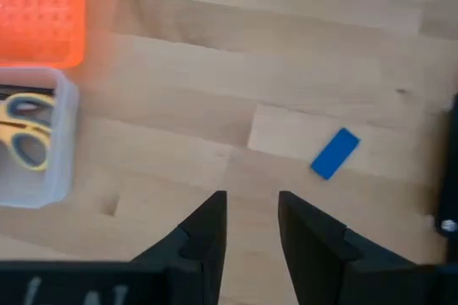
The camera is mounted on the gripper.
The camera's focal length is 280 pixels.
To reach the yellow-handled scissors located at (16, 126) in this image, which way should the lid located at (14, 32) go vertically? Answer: Down
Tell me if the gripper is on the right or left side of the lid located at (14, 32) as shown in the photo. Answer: Right
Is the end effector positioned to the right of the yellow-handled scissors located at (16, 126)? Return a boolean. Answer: True
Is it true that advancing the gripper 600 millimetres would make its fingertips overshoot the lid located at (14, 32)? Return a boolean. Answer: True
